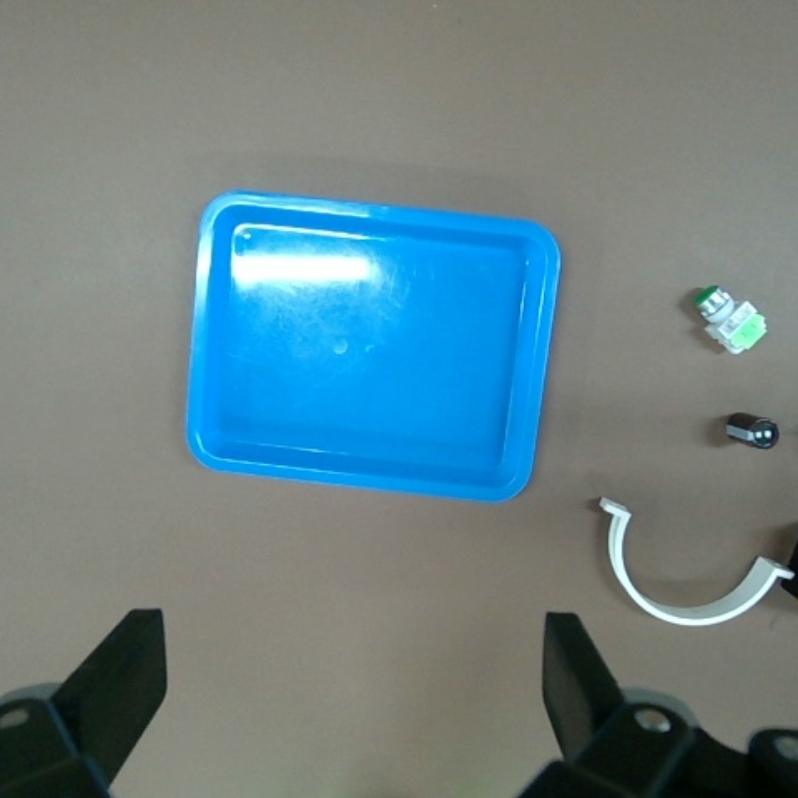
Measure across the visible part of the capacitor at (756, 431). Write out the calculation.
Real span ≈ 4.6 cm
Opposite edges: (727, 425), (779, 437)
Apparent span = √((779 - 727)² + (437 - 425)²) = 53 px
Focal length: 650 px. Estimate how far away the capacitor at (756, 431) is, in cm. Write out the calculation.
Depth = focal length · real span / apparent span = 650 · 4.6 / 53 = 56.4 cm
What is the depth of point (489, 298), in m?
0.620
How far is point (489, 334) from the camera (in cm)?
62.4
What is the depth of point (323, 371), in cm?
63.4
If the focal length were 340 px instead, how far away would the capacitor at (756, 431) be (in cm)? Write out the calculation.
Depth = focal length · real span / apparent span = 340 · 4.6 / 53 = 29.5 cm
